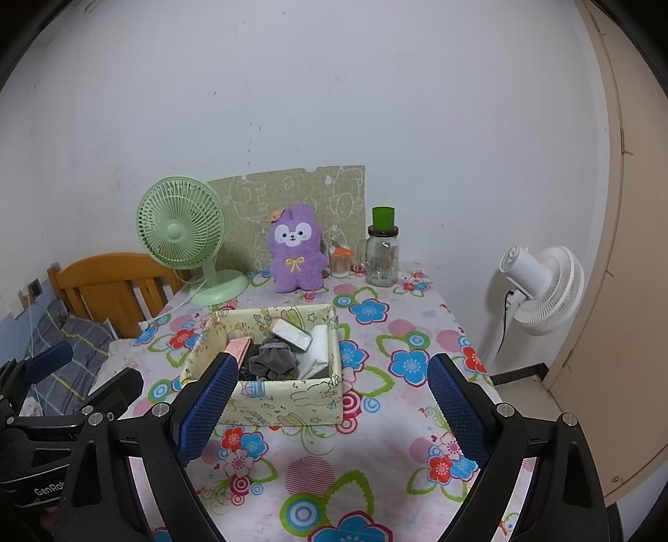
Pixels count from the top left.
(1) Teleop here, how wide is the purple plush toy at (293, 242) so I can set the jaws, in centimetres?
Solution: roughly 12.6 centimetres
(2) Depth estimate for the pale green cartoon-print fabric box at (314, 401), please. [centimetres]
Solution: roughly 27.0 centimetres
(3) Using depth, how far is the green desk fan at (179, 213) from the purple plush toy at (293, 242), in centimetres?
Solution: roughly 27.5 centimetres
